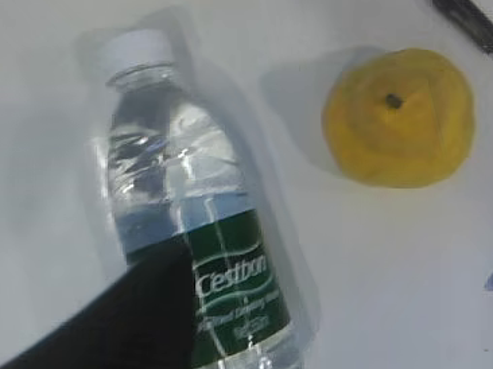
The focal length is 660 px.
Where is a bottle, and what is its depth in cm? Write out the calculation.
Location: (173, 170)
Opposite edges: (124, 250), (253, 206)
Size in pixels = √((253 - 124)² + (250 - 206)²) = 136 px
Actual size ≈ 5.7 cm
Distance from the camera = focal length · actual size / size in pixels = 660 · 5.7 / 136 = 27.7 cm
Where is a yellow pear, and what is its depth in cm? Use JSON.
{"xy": [398, 116], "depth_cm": 26.7}
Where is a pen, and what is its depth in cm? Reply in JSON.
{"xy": [451, 2], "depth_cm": 36.1}
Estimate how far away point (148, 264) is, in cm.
10.6
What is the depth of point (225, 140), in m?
0.30
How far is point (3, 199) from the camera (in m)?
0.32
